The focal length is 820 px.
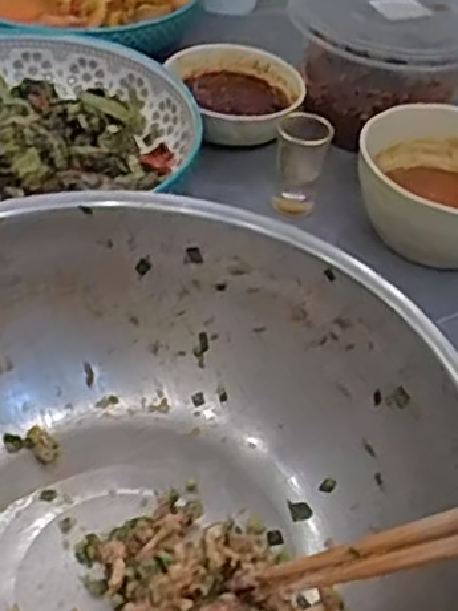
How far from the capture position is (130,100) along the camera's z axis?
57.1 centimetres

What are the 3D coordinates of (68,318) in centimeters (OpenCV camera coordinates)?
(-7.6, 0.6, 39.0)

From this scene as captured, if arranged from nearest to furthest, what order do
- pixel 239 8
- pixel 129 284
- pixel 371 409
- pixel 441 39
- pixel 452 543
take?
pixel 452 543, pixel 371 409, pixel 129 284, pixel 441 39, pixel 239 8

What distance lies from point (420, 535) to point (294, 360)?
0.386 ft

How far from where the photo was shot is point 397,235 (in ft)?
1.61

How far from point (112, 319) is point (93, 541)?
10.4 centimetres

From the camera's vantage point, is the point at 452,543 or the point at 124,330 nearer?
the point at 452,543

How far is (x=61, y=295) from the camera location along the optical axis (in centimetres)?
38.5

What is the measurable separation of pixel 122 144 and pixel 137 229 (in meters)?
0.15

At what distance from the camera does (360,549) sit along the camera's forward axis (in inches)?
11.61

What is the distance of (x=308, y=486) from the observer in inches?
14.56

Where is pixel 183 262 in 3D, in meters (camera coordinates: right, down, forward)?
(-0.021, -0.020, 0.382)

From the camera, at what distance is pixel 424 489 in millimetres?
322

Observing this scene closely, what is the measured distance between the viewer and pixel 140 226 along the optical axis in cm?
37.4

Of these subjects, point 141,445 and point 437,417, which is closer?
point 437,417

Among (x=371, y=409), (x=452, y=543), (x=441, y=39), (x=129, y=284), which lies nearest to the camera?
(x=452, y=543)

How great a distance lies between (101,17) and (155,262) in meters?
0.34

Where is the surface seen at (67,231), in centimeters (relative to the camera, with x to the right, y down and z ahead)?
(-7.2, -3.3, 36.9)

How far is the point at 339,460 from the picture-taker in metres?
0.36

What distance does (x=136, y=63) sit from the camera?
1.842ft

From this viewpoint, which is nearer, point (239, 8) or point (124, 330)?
point (124, 330)

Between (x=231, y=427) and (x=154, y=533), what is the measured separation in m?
0.07
